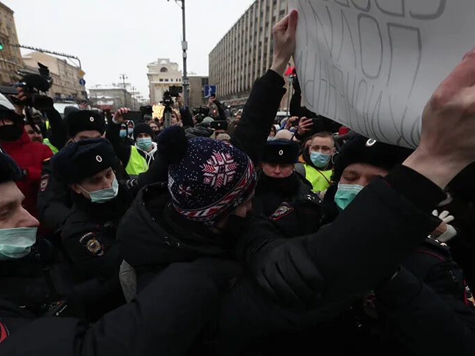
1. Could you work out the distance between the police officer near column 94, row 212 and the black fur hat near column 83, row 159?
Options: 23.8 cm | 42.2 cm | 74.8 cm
23.8 cm
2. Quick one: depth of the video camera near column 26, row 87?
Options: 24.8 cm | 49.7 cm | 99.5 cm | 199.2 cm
199.2 cm
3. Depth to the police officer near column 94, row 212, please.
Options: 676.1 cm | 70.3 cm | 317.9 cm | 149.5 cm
149.5 cm
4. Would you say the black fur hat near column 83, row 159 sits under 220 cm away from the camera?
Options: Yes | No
Yes
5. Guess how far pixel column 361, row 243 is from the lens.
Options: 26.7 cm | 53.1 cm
53.1 cm
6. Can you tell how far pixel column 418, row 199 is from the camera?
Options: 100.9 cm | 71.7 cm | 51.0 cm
51.0 cm
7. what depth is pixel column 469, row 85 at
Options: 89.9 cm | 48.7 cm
48.7 cm
